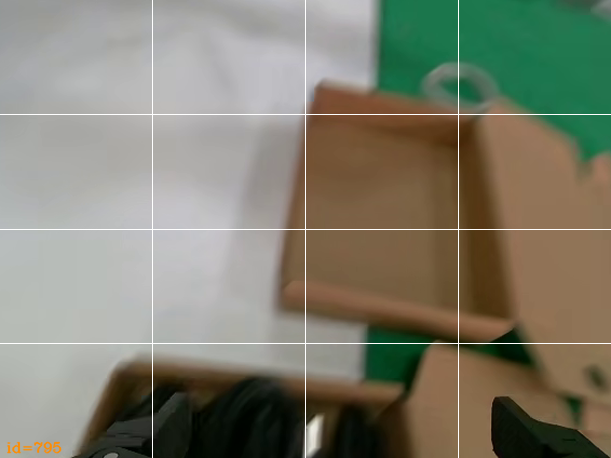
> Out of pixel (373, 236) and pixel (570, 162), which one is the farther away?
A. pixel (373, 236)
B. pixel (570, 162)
B. pixel (570, 162)
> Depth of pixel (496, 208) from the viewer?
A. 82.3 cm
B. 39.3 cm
B. 39.3 cm
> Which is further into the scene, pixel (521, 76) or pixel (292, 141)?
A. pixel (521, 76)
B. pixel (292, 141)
A. pixel (521, 76)
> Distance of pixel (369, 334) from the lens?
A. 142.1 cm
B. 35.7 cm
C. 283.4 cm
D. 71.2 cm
B. 35.7 cm
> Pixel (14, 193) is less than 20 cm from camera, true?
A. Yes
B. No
B. No
